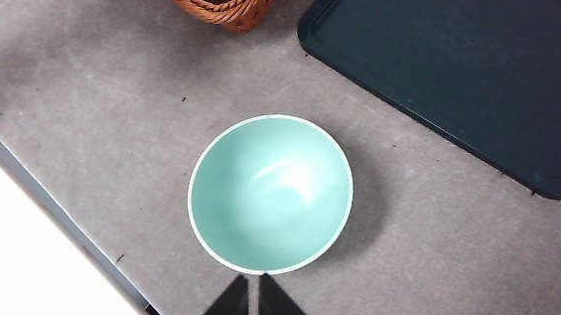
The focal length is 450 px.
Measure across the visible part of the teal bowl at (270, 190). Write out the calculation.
Actual size ≈ 12.2 cm
Opposite edges: (188, 194), (351, 194)
Size in pixels = 351 − 188 = 163 px
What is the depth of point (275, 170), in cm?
37.5
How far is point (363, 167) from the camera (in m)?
0.365
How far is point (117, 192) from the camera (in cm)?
41.2
